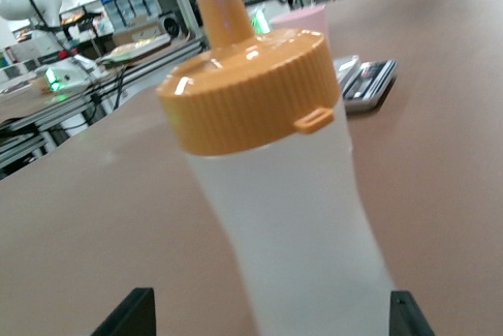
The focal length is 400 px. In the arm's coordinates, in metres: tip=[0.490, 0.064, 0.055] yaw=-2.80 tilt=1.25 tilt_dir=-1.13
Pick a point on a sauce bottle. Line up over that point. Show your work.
Sauce bottle: pixel (300, 244)
Going straight down, the gripper lands at: (275, 298)
Gap right in the image: about 0.022 m
Gap up in the image: about -0.016 m, after correcting for the viewing angle (in raw pixels, the point is above the landing spot)
Image right, in the arm's axes = (cos(yaw), sin(yaw)) = (cos(-2.80), sin(-2.80)) = (-0.942, -0.335)
Image up, in the arm's axes = (-sin(yaw), cos(yaw)) = (0.335, -0.942)
Move = gap right * image right + gap up * image up = 0.022 * (-0.942, -0.335) + (-0.016) * (0.335, -0.942) = (-0.026, 0.008) m
Target = tip + move = (0.490, 0.064) + (-0.026, 0.008) = (0.464, 0.072) m
Distance to move = sqrt((-0.026)^2 + 0.008^2) = 0.027 m
Lined up already (within 0.02 m)? 0.027 >= 0.02, so no
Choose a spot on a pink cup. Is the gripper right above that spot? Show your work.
Pink cup: pixel (306, 14)
Going straight down, the gripper lands at: (275, 298)
Gap right in the image: about 0.038 m
Gap up in the image: about 0.400 m
Image right, in the arm's axes = (cos(yaw), sin(yaw)) = (cos(-2.80), sin(-2.80)) = (-0.942, -0.335)
Image up, in the arm's axes = (-sin(yaw), cos(yaw)) = (0.335, -0.942)
Move = gap right * image right + gap up * image up = 0.038 * (-0.942, -0.335) + 0.400 * (0.335, -0.942) = (0.098, -0.390) m
Target = tip + move = (0.490, 0.064) + (0.098, -0.390) = (0.588, -0.326) m
Distance to move = sqrt(0.098^2 + (-0.390)^2) = 0.402 m
Lined up (within 0.02 m)? 0.402 >= 0.02, so no
